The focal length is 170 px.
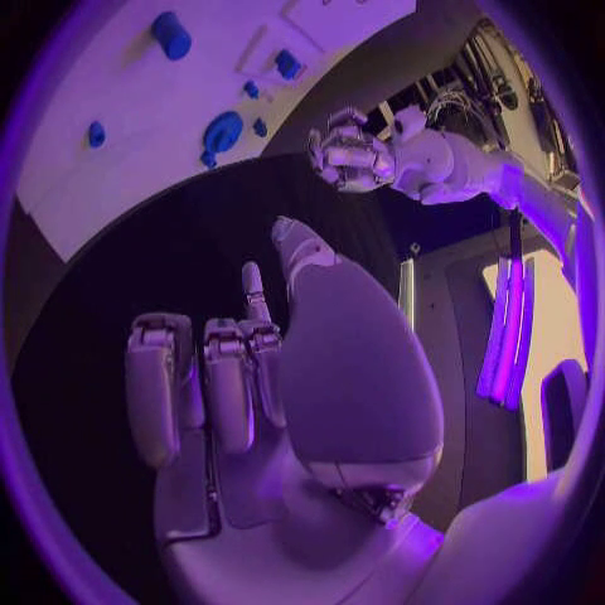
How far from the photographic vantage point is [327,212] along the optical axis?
3.384 feet

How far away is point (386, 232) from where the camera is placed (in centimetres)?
185.9

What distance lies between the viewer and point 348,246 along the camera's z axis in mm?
1161

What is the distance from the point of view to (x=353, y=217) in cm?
129.4

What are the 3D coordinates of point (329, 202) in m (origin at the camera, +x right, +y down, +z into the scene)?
(0.215, -0.549, 1.074)

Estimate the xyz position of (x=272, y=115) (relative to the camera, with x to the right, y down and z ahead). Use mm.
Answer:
(-44, -258, 221)

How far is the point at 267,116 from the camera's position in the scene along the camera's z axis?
217 mm

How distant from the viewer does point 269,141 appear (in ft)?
0.981

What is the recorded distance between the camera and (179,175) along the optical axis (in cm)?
19.2

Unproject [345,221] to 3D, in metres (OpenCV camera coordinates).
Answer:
(0.361, -0.490, 1.195)

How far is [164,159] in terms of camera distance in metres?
0.141

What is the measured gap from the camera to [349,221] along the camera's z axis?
4.037ft
